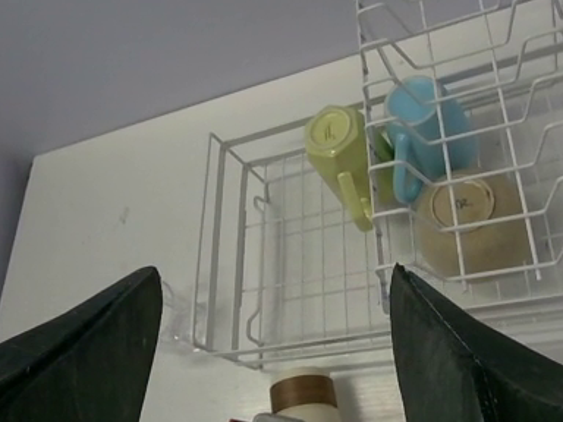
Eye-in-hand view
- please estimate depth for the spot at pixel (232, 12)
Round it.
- 75 cm
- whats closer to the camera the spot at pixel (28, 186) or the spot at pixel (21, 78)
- The spot at pixel (21, 78)
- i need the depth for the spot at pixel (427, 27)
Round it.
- 76 cm
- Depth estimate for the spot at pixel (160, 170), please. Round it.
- 90 cm
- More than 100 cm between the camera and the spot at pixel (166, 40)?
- No
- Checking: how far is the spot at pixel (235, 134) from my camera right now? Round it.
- 86 cm
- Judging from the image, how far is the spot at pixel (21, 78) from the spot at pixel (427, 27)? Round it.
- 60 cm
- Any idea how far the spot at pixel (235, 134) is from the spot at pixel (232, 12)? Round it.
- 18 cm
